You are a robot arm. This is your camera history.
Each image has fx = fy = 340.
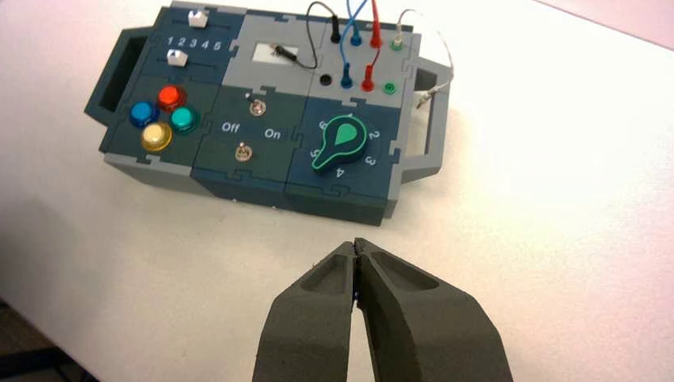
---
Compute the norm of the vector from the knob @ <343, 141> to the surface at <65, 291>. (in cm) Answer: 38
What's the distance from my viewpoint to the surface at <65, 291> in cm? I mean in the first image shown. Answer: 41
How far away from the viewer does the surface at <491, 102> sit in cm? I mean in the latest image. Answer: 45
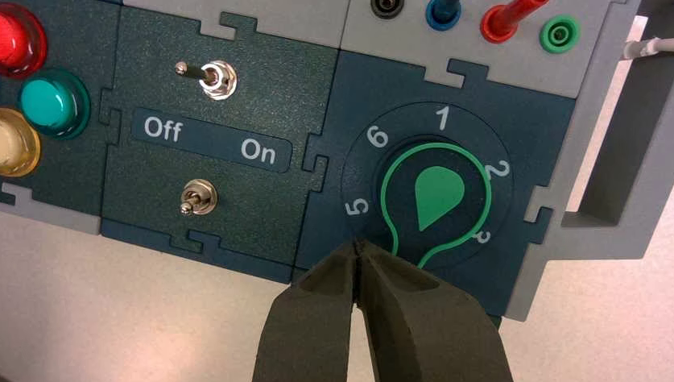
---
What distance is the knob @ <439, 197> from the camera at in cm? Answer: 13
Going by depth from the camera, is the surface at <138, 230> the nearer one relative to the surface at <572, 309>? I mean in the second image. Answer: yep
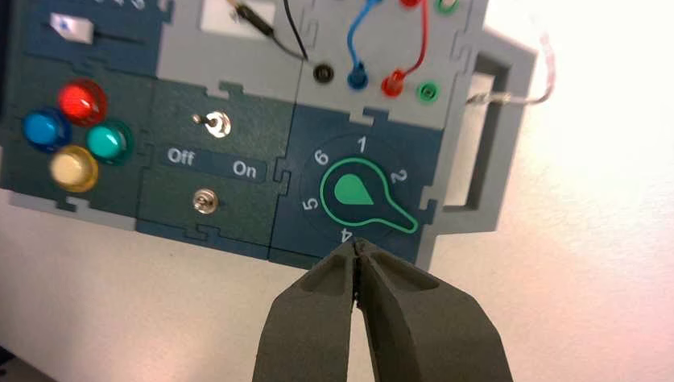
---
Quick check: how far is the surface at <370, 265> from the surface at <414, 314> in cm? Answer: 3
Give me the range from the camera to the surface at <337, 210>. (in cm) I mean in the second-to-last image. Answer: 16
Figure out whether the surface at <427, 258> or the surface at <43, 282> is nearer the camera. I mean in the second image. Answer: surface at <427, 258>
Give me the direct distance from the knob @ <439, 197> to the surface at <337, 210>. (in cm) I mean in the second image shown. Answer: 5
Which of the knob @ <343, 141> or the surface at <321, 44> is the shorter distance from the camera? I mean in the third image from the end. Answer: knob @ <343, 141>
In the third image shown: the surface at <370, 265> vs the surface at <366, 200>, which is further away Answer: surface at <366, 200>
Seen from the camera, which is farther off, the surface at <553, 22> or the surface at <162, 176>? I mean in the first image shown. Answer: surface at <553, 22>
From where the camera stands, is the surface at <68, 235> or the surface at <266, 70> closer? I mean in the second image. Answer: surface at <266, 70>
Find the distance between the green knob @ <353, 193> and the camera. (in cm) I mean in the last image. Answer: 21
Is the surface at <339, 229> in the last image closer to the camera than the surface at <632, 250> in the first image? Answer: yep
